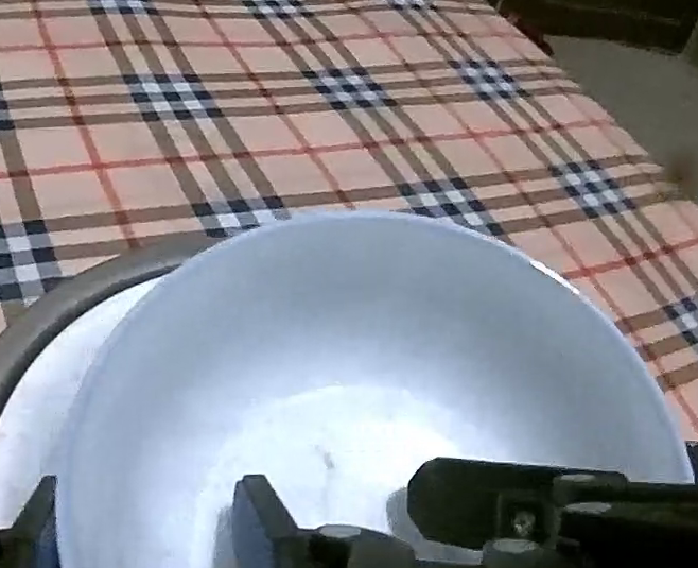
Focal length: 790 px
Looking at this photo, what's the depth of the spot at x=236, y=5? 45.7cm
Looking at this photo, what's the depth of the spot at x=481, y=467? 15.8cm
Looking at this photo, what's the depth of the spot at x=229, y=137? 35.5cm
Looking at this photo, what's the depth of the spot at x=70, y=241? 27.6cm
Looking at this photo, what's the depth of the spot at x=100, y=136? 32.6cm
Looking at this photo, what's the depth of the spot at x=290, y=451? 17.9cm
